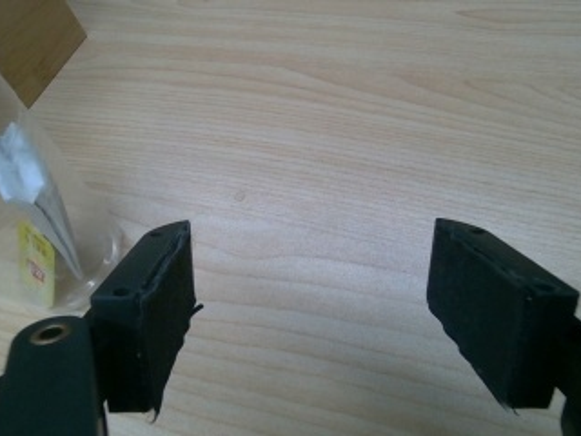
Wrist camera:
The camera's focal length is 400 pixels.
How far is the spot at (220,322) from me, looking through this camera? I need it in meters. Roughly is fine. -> The spot at (220,322) sits about 0.15 m away.
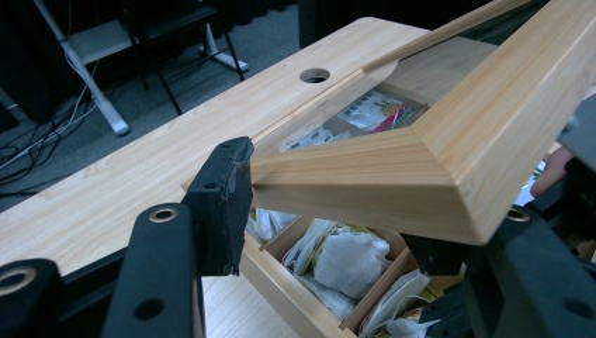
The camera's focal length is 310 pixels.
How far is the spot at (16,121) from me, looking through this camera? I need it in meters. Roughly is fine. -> The spot at (16,121) sits about 1.68 m away.
